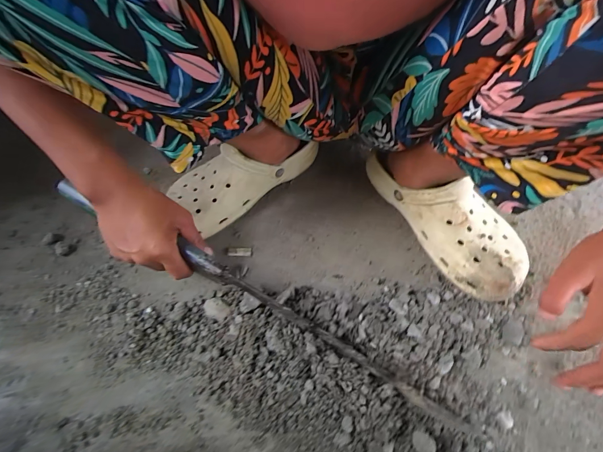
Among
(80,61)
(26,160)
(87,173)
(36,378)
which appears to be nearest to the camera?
(80,61)

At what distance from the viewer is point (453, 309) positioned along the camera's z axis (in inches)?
14.46

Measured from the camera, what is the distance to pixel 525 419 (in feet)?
1.058

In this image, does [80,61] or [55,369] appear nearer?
[80,61]

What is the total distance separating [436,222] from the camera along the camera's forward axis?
0.386 metres

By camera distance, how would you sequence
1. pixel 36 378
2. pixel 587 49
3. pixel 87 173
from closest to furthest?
pixel 587 49
pixel 87 173
pixel 36 378

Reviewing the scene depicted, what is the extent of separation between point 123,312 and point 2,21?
0.317m

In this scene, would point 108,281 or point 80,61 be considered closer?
point 80,61

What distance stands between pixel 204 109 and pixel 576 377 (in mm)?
399

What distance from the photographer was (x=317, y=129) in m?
0.389

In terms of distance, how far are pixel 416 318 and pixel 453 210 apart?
13.4cm

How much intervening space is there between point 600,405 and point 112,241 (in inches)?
21.38

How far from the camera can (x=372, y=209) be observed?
0.466 meters

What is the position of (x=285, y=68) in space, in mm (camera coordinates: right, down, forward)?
(-14, -140, 282)

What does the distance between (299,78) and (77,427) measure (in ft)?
1.380

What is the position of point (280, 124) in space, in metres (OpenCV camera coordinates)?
(-0.024, -0.115, 0.359)

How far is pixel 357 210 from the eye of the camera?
46.8 centimetres

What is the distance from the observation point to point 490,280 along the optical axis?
33.8 cm

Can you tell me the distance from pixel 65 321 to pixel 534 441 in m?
0.535

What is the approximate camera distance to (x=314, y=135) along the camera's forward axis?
0.406 metres

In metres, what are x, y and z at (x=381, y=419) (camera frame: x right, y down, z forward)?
(0.077, 0.187, 0.304)

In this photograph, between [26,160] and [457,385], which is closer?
[457,385]

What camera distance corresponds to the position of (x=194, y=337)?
37.2cm
